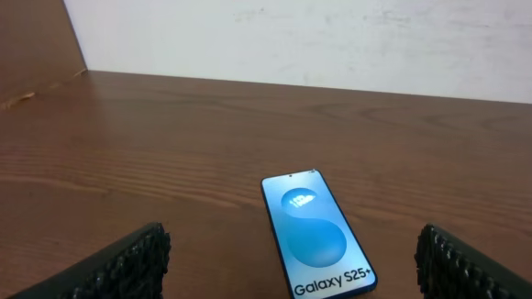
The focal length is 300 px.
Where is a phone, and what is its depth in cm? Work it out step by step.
Position in the image: (315, 235)
Opposite edges: (278, 245), (349, 225)
Size in pixels = √((349 - 278)² + (245 - 225)²) = 74 px
Physical size ≈ 7.3 cm
Distance from the camera = focal length · physical size / size in pixels = 300 · 7.3 / 74 = 29.6 cm
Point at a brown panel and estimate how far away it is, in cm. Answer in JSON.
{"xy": [38, 32], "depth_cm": 55.0}
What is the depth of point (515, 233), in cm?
30.6
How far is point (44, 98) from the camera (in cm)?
54.1
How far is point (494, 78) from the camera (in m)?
0.56
